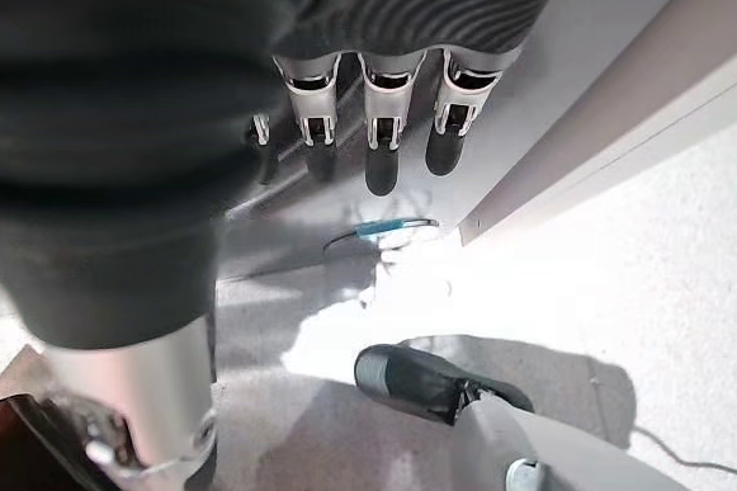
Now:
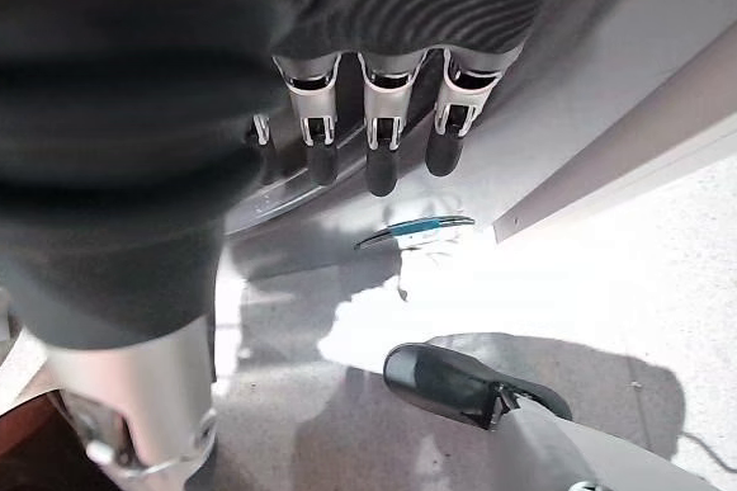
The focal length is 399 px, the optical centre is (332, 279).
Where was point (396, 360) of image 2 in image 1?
[366, 360]
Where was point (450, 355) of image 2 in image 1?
[418, 355]
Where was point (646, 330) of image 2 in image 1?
[602, 329]
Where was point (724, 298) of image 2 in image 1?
[675, 298]
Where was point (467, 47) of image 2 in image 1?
on the gripper
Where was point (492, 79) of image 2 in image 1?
on the gripper
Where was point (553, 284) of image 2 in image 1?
[516, 285]
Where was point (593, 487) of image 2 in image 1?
[533, 464]
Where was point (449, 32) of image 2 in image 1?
on the gripper
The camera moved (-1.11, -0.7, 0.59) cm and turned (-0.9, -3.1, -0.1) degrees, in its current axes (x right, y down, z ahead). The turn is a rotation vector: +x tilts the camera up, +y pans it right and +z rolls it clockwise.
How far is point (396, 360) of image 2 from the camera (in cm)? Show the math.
In image 1: (366, 360)
Lens distortion: small
With the camera's turn undone = (366, 360) rotated by (0.9, 3.1, 0.1) degrees = (388, 354)
Shift in x = 388 − 396 = -8 px, too small to triangulate
Depth by eye ≈ 54.6 cm
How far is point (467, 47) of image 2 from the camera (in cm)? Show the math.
In image 1: it moves with the camera, so can't triangulate
Depth by eye ≈ 8.1 cm
